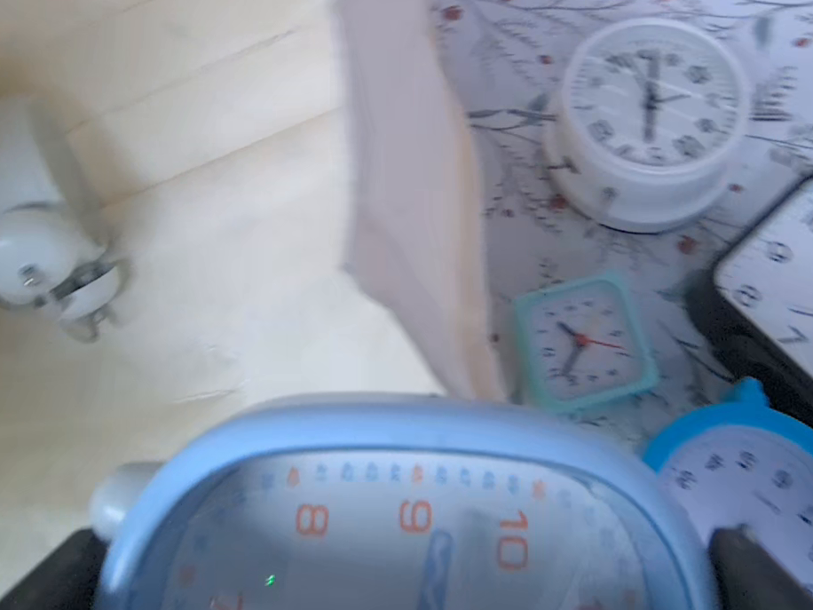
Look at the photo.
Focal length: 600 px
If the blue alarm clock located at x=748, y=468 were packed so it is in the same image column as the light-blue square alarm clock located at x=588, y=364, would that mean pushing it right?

No

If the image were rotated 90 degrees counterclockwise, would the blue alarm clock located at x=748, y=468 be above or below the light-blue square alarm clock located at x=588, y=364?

Above

